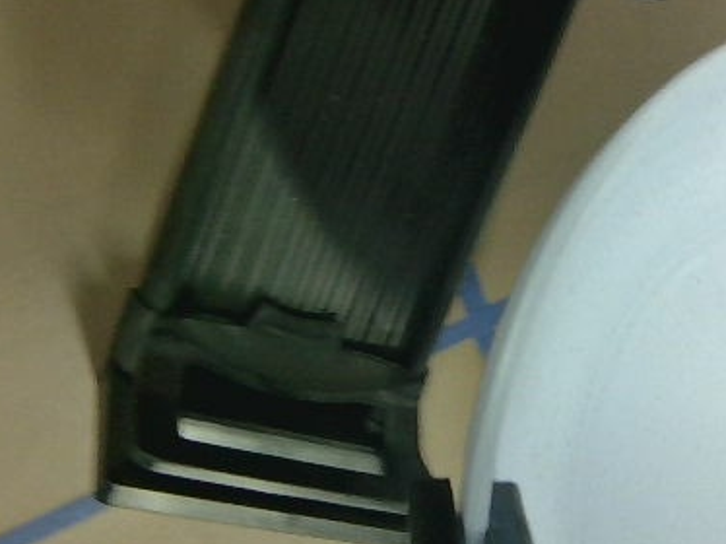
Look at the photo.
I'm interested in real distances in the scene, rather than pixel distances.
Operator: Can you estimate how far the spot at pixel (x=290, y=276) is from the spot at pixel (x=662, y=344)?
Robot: 16.9 centimetres
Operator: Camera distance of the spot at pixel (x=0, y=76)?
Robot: 29.2 centimetres
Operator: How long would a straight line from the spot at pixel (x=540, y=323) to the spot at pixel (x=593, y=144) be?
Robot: 23.4 centimetres
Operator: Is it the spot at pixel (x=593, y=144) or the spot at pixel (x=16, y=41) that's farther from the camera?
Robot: the spot at pixel (x=593, y=144)
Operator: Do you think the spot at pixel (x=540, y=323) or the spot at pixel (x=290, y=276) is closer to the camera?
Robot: the spot at pixel (x=540, y=323)
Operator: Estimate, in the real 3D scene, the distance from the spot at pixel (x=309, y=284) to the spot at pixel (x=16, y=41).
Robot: 12.7 centimetres
